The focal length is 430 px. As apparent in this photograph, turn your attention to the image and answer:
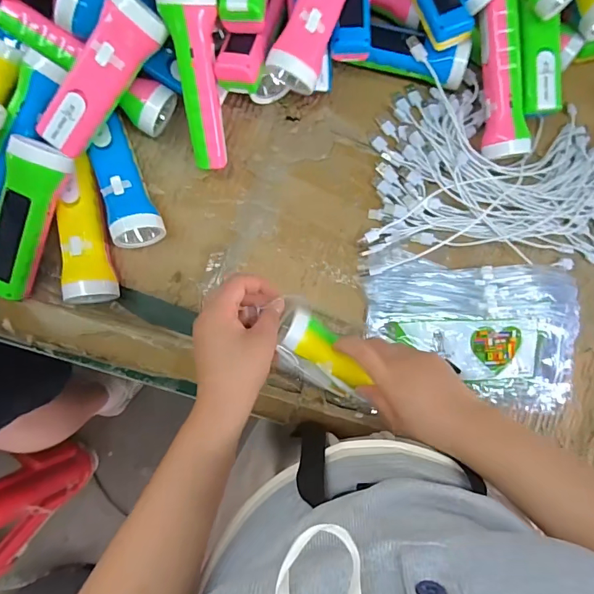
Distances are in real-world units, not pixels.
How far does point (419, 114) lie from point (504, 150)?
0.358ft

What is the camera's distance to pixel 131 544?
0.298 metres

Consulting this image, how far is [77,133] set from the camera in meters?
0.457

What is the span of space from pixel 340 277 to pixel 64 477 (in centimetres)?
100.3

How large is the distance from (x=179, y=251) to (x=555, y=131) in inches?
18.81

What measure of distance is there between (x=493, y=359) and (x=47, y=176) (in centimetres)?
50.9

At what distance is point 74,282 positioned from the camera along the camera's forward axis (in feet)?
1.548

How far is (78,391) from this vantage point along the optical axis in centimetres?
106.7

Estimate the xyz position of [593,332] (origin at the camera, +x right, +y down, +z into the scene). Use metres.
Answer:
(0.372, 0.044, 0.492)

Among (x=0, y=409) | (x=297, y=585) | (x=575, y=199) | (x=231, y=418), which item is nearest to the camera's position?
(x=297, y=585)

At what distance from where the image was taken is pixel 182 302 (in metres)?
0.510

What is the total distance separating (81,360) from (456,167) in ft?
1.576

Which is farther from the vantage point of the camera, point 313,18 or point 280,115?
point 280,115

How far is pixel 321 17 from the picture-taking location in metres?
0.430

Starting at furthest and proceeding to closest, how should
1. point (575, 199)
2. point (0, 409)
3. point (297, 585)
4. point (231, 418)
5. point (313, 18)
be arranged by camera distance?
point (0, 409), point (575, 199), point (313, 18), point (231, 418), point (297, 585)

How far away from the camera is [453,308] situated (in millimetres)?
479

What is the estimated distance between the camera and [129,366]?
1.660 ft

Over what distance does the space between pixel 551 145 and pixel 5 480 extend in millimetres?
1207

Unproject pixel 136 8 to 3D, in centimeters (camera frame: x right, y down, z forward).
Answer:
(-13.5, -24.9, 40.1)

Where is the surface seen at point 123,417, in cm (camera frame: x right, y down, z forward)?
(-50.6, 36.5, 132.3)

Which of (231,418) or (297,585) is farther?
(231,418)

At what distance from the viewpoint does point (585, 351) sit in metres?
0.493

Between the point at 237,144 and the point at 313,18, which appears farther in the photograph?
the point at 237,144
